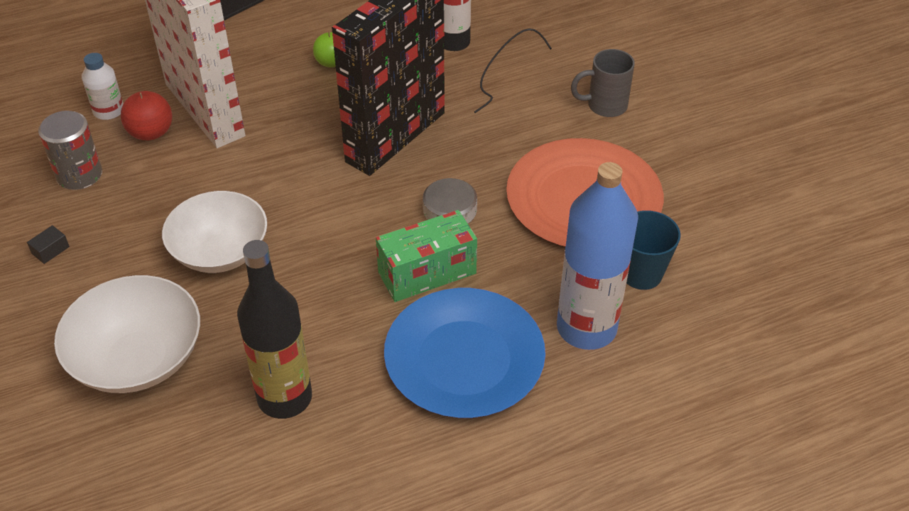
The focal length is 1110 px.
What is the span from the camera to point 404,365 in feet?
5.054

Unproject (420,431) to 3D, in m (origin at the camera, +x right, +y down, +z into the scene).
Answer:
(-0.046, 0.235, 1.483)

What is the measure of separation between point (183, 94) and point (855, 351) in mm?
1148

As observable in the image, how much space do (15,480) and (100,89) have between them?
0.704 meters

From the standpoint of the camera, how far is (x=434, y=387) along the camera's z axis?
59.99 inches

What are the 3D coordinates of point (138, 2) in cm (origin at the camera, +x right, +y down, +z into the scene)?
(-60.5, -48.4, 211.8)

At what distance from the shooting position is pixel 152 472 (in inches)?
56.73

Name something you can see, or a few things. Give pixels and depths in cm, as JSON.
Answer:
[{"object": "bowl", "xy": [213, 230], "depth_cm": 171.8}, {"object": "can", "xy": [70, 150], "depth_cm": 171.7}]

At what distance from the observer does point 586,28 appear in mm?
2067

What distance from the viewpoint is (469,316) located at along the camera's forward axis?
5.267 ft

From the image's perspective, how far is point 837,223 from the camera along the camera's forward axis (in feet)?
5.705

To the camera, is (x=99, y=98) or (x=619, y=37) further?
(x=619, y=37)

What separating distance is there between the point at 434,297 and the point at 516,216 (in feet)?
0.678

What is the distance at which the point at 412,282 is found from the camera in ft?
5.298

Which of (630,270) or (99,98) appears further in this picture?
(99,98)

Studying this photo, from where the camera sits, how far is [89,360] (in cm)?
154.3

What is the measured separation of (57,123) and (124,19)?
42.9 cm

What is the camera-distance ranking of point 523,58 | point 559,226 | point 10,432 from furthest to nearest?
point 523,58
point 559,226
point 10,432
